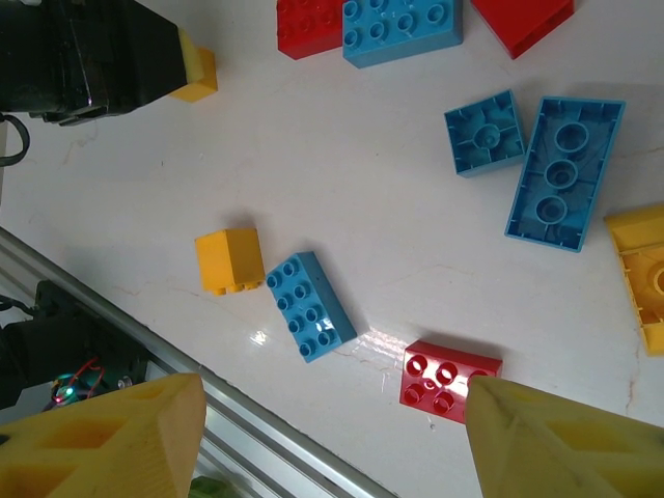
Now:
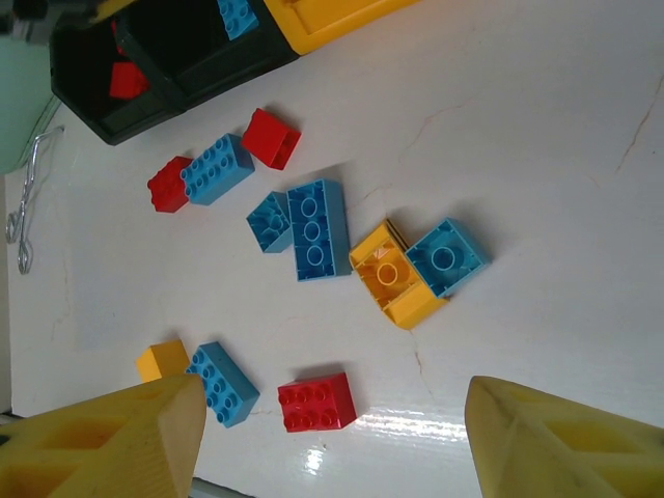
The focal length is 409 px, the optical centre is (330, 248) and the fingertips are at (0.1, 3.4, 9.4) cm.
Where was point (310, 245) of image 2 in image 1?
[548, 193]
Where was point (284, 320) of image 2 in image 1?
[432, 265]
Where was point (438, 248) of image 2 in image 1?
out of view
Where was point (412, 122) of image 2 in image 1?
out of view
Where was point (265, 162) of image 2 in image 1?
[504, 39]
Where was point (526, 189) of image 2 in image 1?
out of view
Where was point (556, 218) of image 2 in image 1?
out of view
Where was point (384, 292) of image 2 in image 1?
[653, 302]
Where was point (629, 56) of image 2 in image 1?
out of view
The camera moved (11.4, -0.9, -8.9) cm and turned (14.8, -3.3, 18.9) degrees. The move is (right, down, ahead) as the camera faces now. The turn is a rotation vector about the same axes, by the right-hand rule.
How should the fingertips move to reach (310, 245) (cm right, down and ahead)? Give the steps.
Same point in image 1: (548, 193)
Lens distortion: small
With the camera's turn undone = (548, 193) rotated by (-14.8, 3.3, -18.9) degrees = (560, 225)
Disparity in x = 560 - 310 = 250 px
Pixels from centre = 560 - 330 = 230 px
Depth = (focal length · move right - pixels from centre · move ahead) / disparity = (409 · 11.4 - 230 · (-8.9)) / 250 = (4662.6 - (-2047)) / 250 = 6709.6 / 250 = 26.8 cm
Right of the camera = (x - centre x) · depth / focal length = (310 - 330) · 26.8 / 409 = -1.3 cm
Down from the camera = (y - centre y) · depth / focal length = (245 - 248) · 26.8 / 409 = -0.2 cm
From the fingertips = (right, down, depth) - fingertips = (-1.3, -0.2, 26.8) - (0.1, 3.4, 9.4) = (-1.4, -3.6, 17.4) cm
Would the fingertips close on that exact spot? no
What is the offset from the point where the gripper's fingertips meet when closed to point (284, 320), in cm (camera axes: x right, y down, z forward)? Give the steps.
Same point in image 1: (432, 265)
Lens distortion: small
With the camera's turn undone = (432, 265) rotated by (-14.8, 3.3, -18.9) degrees = (479, 333)
Disparity in x = 479 - 284 = 195 px
Pixels from centre = 479 - 330 = 149 px
Depth = (focal length · move right - pixels from centre · move ahead) / disparity = (409 · 11.4 - 149 · (-8.9)) / 195 = (4662.6 - (-1326.1)) / 195 = 5988.7 / 195 = 30.7 cm
Right of the camera = (x - centre x) · depth / focal length = (284 - 330) · 30.7 / 409 = -3.5 cm
Down from the camera = (y - centre y) · depth / focal length = (320 - 248) · 30.7 / 409 = 5.4 cm
From the fingertips = (right, down, depth) - fingertips = (-3.5, 5.4, 30.7) - (0.1, 3.4, 9.4) = (-3.6, 2.0, 21.3) cm
Would the fingertips close on that exact spot? no
